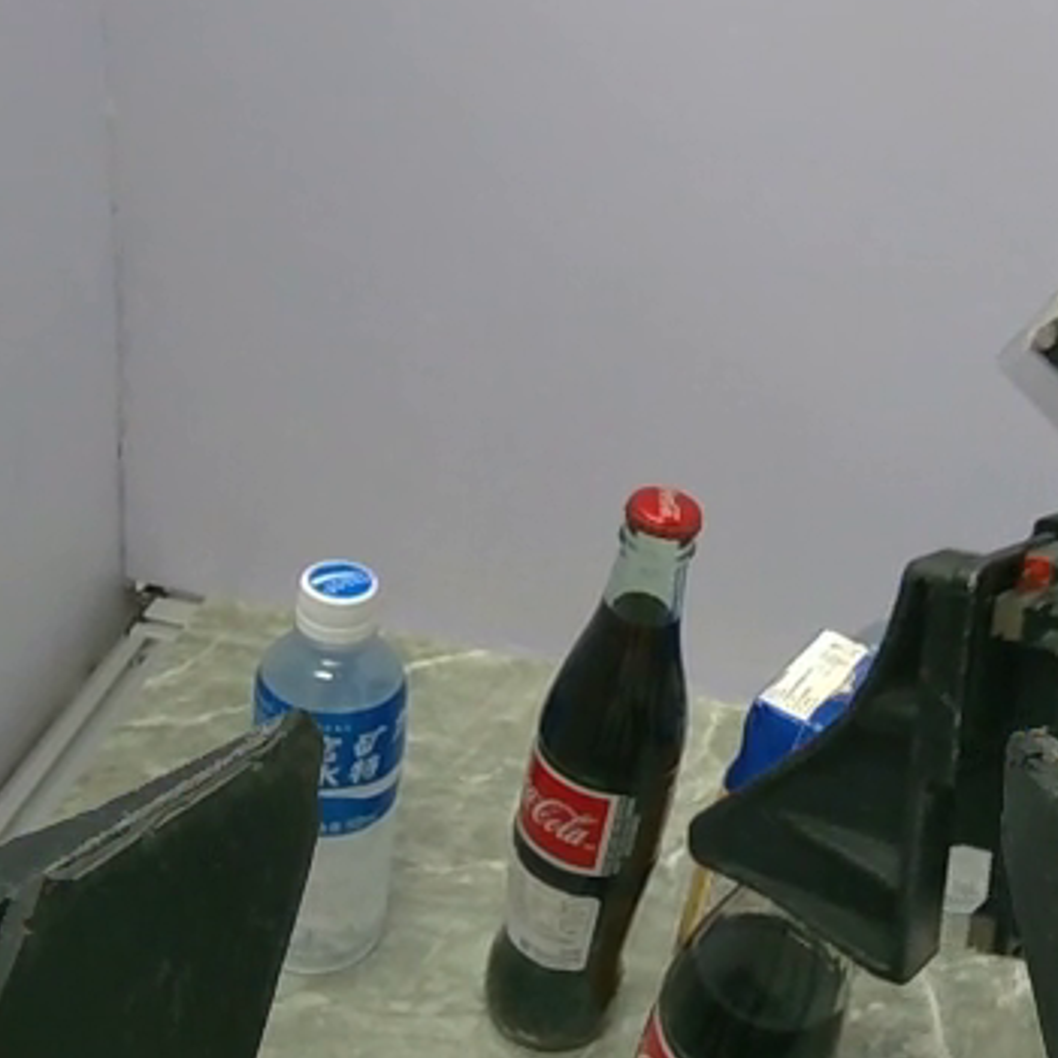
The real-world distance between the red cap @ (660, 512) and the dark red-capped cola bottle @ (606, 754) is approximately 0.099 m.
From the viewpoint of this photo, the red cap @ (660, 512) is 0.418 m away.
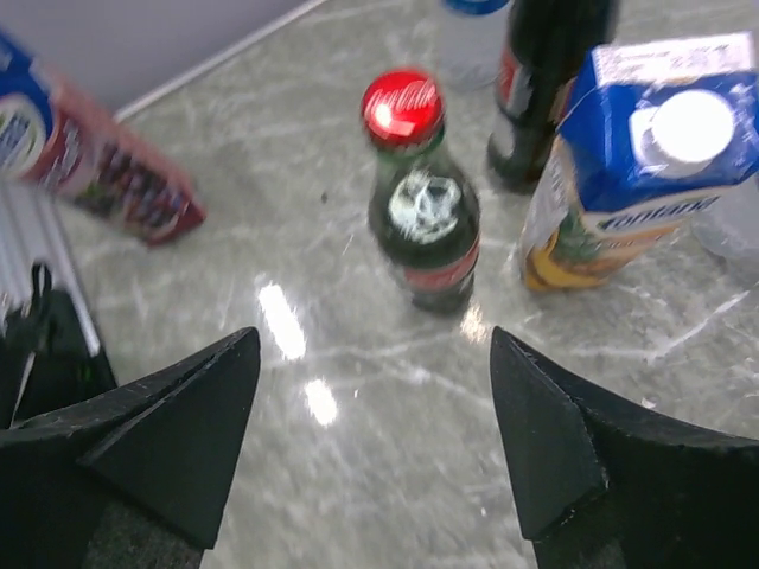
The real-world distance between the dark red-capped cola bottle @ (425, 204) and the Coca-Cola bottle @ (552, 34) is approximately 0.119 m.
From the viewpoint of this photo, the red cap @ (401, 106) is 0.148 m away.
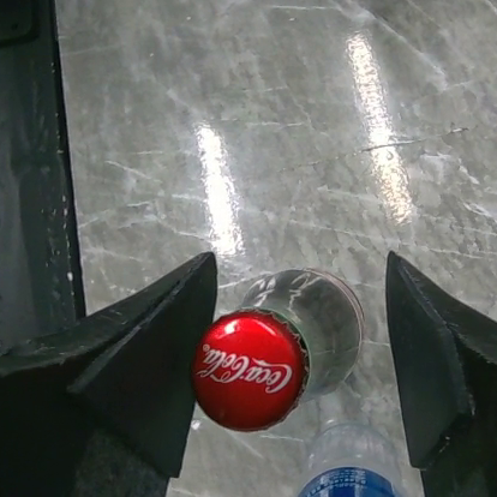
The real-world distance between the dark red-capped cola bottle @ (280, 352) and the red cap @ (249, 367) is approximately 0.008 m.
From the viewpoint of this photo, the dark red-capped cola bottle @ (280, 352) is 0.107 m away.
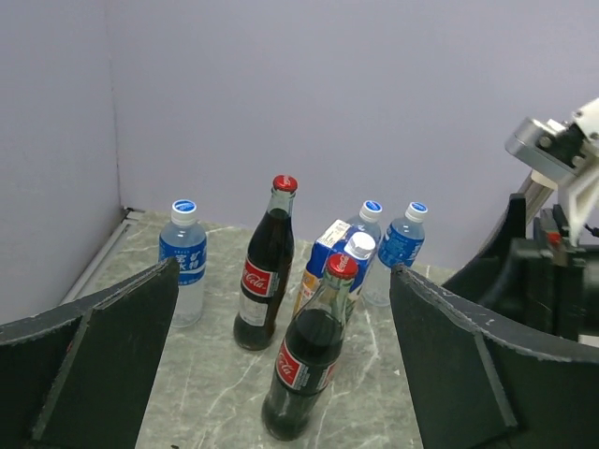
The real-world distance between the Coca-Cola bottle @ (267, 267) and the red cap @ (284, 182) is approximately 0.110 m.
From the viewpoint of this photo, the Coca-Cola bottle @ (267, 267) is 0.454 m away.
